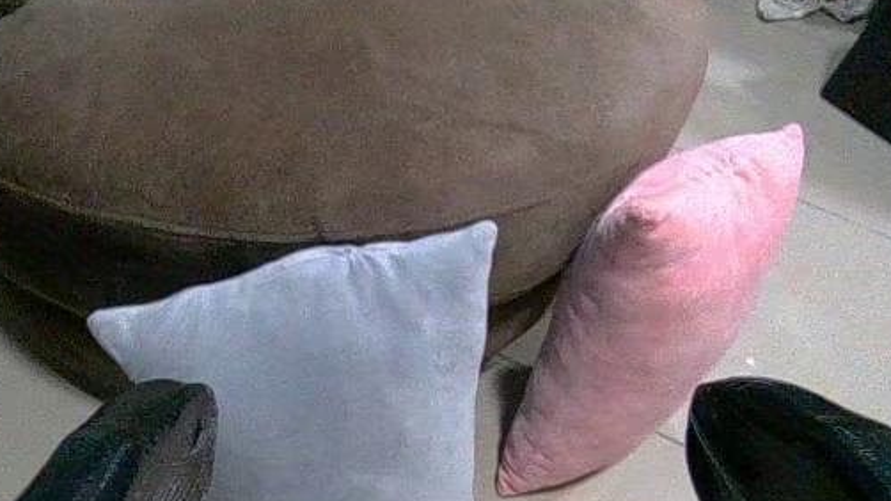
length the pink pillow please
Give it in m. -> 0.401 m
The pink pillow — depth? Give it in m. -> 0.589 m
